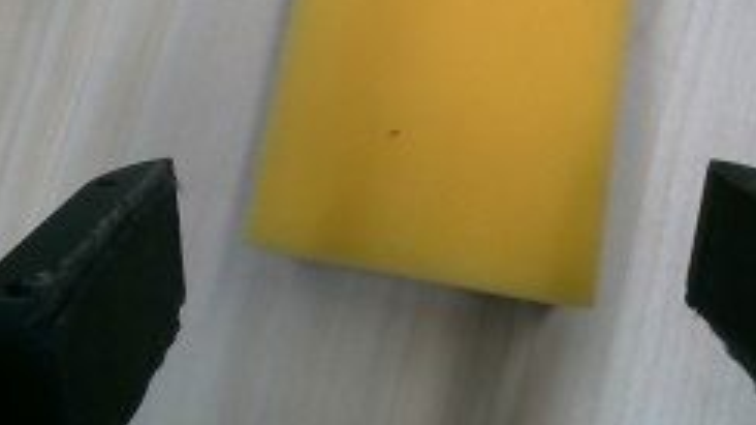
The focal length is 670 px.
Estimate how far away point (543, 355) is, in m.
0.154
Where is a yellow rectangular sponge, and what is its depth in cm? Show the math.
Location: (438, 134)
Opposite edges: (291, 9), (620, 51)
Size in pixels = √((620 - 291)² + (51 - 9)²) = 332 px
Physical size ≈ 6.7 cm
Distance from the camera = focal length · physical size / size in pixels = 670 · 6.7 / 332 = 13.5 cm
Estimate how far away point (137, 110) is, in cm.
17.7
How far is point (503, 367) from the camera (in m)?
0.155
